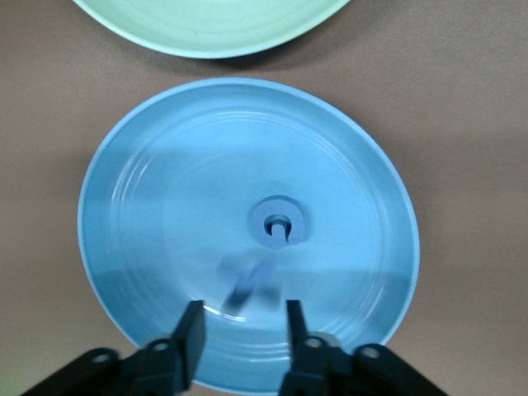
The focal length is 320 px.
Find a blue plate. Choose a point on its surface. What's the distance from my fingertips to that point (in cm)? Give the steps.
Where the fingertips would meet: at (244, 315), depth ≈ 16.4 cm
Blue plate: at (219, 161), depth ≈ 19.4 cm
Forward = object depth − fingertip depth = 19.4 − 16.4 = 3.0 cm
Right of the fingertips ≈ -1.8 cm
Down from the fingertips ≈ -8.3 cm
Distance = √(forward² + right² + down²) = √(3.0² + (-1.8)² + (-8.3)²) = 9.0 cm
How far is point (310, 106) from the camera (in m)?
0.165
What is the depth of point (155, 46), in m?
0.164
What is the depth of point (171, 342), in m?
0.117
